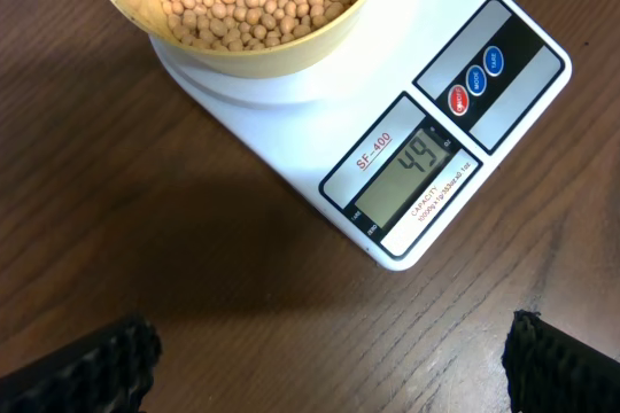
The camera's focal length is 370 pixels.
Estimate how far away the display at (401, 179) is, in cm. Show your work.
True span: about 5.0 cm
Endpoints: (370, 217), (434, 141)
Span in the image = sqrt((434 - 370)^2 + (217 - 141)^2) = 99 px
Distance = focal length * true span / span in the image = 370 * 5.0 / 99 = 18.7 cm
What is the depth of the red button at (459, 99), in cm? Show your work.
True span: about 1.5 cm
Endpoints: (459, 85), (459, 115)
Span in the image = 115 - 85 = 30 px
Distance = focal length * true span / span in the image = 370 * 1.5 / 30 = 18.5 cm
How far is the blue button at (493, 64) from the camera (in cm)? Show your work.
True span: about 1.6 cm
Endpoints: (493, 46), (493, 76)
Span in the image = 76 - 46 = 30 px
Distance = focal length * true span / span in the image = 370 * 1.6 / 30 = 19.7 cm
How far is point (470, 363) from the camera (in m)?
0.18
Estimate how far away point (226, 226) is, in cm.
18.9
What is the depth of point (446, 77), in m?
0.19
